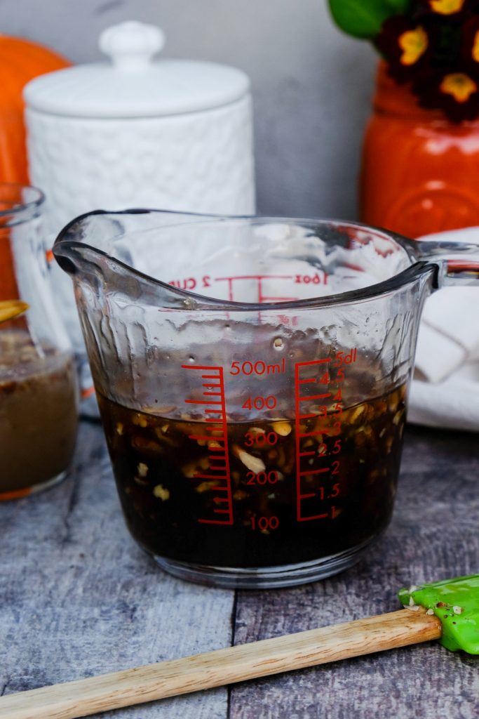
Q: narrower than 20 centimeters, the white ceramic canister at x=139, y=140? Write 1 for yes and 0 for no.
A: 1
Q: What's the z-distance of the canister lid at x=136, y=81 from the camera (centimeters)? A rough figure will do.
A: Roughly 68 centimeters from the viewpoint.
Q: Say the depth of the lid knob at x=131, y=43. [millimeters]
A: The camera is 681 millimeters from the lid knob at x=131, y=43.
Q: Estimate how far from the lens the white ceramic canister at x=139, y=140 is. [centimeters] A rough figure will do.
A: It's 67 centimeters away.
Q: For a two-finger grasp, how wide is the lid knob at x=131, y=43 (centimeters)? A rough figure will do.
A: Close to 3 centimeters.
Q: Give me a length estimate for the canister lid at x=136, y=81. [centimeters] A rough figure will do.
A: It's 11 centimeters long.
